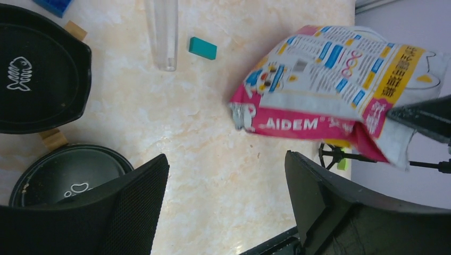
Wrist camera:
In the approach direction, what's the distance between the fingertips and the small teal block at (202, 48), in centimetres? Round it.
29 cm along the approach axis.

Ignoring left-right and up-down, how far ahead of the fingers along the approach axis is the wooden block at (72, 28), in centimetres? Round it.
Estimated 17 cm.

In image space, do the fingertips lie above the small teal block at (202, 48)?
No.

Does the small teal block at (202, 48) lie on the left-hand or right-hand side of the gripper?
I'm going with left.

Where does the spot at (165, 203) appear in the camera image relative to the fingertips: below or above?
The spot at (165, 203) appears below the fingertips in the camera image.

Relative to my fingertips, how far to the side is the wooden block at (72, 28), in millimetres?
Approximately 179 mm to the left.

